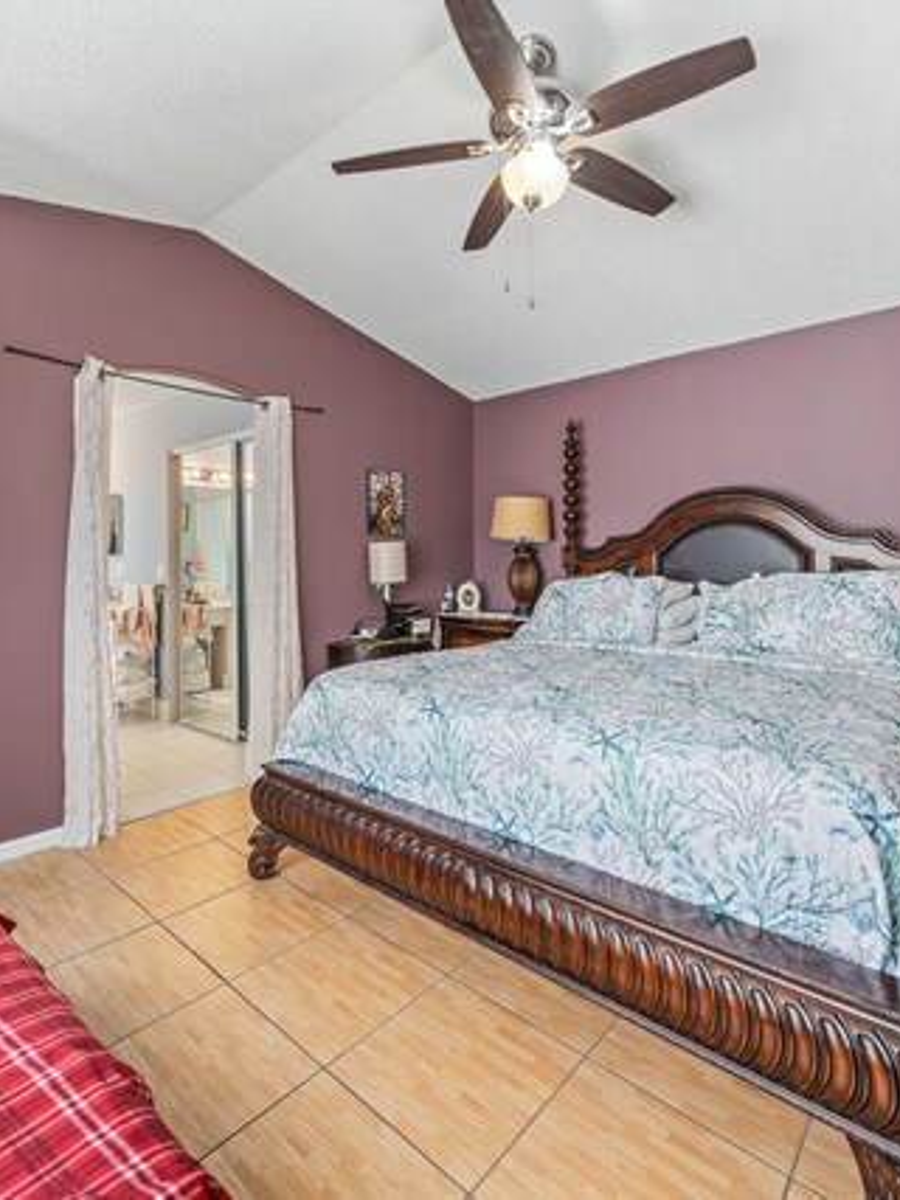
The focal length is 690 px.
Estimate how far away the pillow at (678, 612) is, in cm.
355.4
